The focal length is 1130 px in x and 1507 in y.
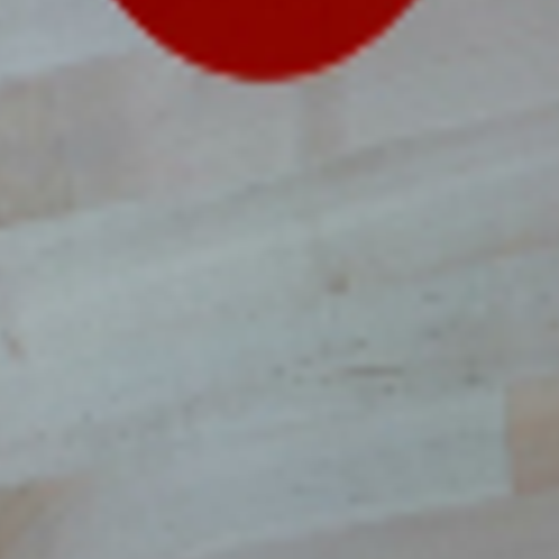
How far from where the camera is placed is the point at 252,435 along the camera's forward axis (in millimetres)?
389

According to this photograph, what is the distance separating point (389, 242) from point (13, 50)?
125mm

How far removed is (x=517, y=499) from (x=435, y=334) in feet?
0.197

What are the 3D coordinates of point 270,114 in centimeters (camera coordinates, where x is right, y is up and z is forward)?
(-0.3, 3.8, 34.6)

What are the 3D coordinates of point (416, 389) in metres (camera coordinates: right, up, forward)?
(0.047, -0.028, 0.383)

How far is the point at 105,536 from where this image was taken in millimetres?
402

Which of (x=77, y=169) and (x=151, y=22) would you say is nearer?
(x=151, y=22)

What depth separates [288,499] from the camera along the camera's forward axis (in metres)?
0.398

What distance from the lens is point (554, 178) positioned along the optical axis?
1.169 ft

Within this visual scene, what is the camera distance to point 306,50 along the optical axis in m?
0.298

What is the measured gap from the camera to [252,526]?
0.402 metres

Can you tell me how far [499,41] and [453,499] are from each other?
4.99 inches

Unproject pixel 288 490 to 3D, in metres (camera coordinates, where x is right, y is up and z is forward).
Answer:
(0.003, -0.055, 0.397)

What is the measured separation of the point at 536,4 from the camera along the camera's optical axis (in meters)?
0.336

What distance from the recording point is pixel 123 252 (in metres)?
0.362

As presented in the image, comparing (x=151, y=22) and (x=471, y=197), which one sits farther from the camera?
(x=471, y=197)

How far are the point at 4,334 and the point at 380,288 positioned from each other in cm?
12.4

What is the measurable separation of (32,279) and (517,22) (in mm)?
164

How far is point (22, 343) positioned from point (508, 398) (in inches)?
6.44

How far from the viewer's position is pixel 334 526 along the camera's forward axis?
403 millimetres

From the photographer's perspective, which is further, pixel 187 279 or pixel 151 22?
pixel 187 279
